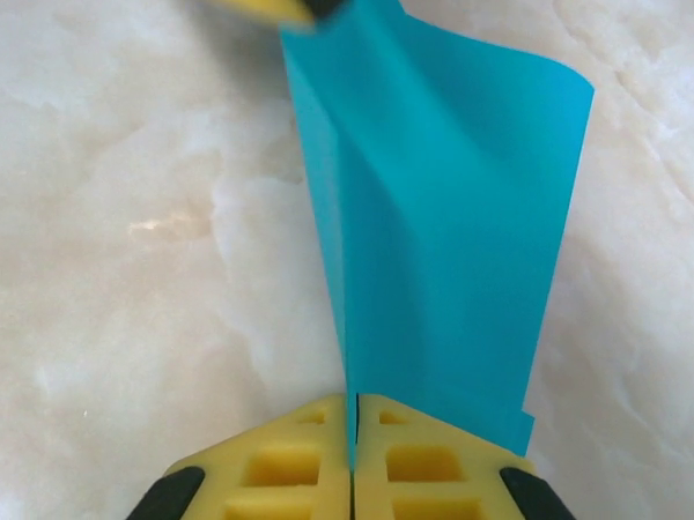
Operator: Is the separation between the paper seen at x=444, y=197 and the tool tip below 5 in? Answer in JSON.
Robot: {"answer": true}
